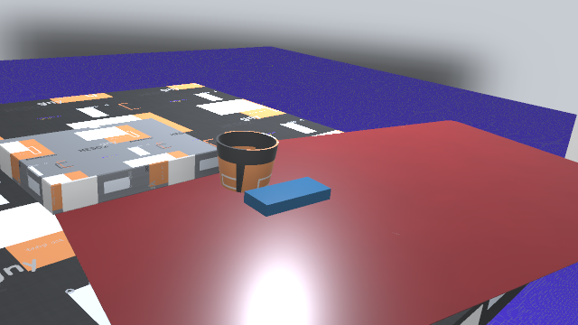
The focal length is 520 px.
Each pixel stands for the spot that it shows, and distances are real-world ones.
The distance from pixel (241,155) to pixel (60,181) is 144 mm.
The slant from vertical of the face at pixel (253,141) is 7 deg.
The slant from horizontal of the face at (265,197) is 1 deg.
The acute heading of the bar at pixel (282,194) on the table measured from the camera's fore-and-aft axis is 49 deg.
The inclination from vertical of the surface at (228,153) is 7 deg.
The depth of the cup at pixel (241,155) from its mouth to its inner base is 40 mm.
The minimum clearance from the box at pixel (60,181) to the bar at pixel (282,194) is 64 mm.
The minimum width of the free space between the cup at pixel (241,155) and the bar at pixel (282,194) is 10 mm.
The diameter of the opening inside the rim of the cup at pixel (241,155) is 53 mm.
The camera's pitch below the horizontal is 20 deg.
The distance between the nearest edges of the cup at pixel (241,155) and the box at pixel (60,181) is 7 mm.
